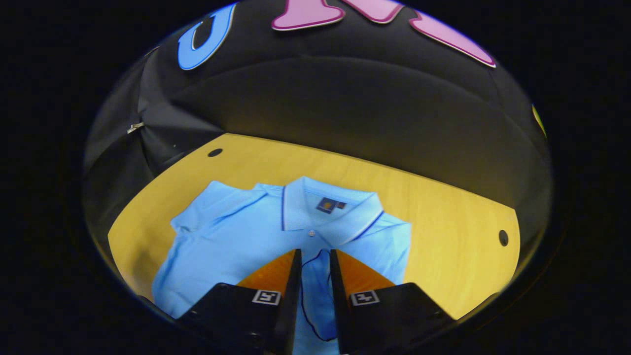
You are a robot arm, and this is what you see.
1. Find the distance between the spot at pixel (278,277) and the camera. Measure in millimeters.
89 millimeters
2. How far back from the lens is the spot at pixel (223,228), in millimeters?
215 millimeters
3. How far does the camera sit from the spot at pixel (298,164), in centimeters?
35.0 centimeters
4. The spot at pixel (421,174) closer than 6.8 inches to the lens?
nope
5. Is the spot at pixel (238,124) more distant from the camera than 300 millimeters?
yep
